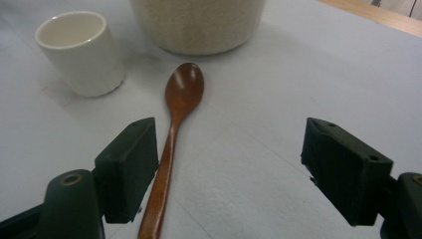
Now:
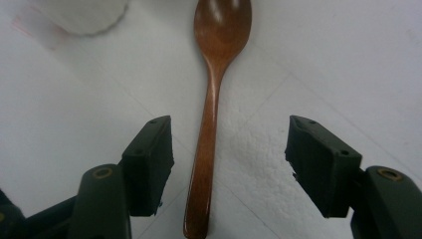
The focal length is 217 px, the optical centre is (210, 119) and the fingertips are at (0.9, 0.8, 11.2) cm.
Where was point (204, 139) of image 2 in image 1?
[164, 163]
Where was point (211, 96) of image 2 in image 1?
[171, 132]
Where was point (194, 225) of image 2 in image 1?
[147, 232]
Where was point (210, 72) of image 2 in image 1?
[172, 118]
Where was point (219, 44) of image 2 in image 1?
[182, 103]
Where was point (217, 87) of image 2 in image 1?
[176, 127]
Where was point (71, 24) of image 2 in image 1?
[83, 88]
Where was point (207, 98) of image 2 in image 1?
[168, 134]
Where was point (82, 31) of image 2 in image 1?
[88, 94]
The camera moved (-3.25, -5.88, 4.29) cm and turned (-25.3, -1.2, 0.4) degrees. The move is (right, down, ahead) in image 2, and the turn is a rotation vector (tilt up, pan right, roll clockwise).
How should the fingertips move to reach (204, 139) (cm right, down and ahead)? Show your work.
In image 1: (164, 163)
Lens distortion: small
With the camera's turn undone = (164, 163) rotated by (25.3, 1.2, -0.4) degrees = (168, 66)
Disparity in y = 66 - 139 = -73 px
Pixels from centre = 66 - 119 = -53 px
Depth = (focal length × move down - pixels from centre × move ahead) / disparity = (217 × (-5.88) - (-53) × 4.29) / (-73) = (-1275.96 - (-227.37)) / (-73) = -1048.59 / (-73) = 14.4 cm
Right of the camera = (x - centre x) × depth / focal length = (204 - 210) × 14.4 / 217 = -0.4 cm
Down from the camera = (y - centre y) × depth / focal length = (139 - 119) × 14.4 / 217 = 1.3 cm
From the fingertips = (right, down, depth) - fingertips = (-0.4, 1.3, 14.4) - (0.9, 0.8, 11.2) = (-1.3, 0.5, 3.2) cm
Would closing now pinch that exact spot? no
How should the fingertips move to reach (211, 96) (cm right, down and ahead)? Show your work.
In image 1: (171, 132)
Lens distortion: small
With the camera's turn undone = (171, 132) rotated by (25.3, 1.2, -0.4) degrees = (173, 32)
Disparity in y = 32 - 96 = -64 px
Pixels from centre = 32 - 119 = -87 px
Depth = (focal length × move down - pixels from centre × move ahead) / disparity = (217 × (-5.88) - (-87) × 4.29) / (-64) = (-1275.96 - (-373.23)) / (-64) = -902.73 / (-64) = 14.1 cm
Right of the camera = (x - centre x) × depth / focal length = (211 - 210) × 14.1 / 217 = 0.1 cm
Down from the camera = (y - centre y) × depth / focal length = (96 - 119) × 14.1 / 217 = -1.5 cm
From the fingertips = (right, down, depth) - fingertips = (0.1, -1.5, 14.1) - (0.9, 0.8, 11.2) = (-0.8, -2.3, 2.9) cm
Would closing now pinch that exact spot? no
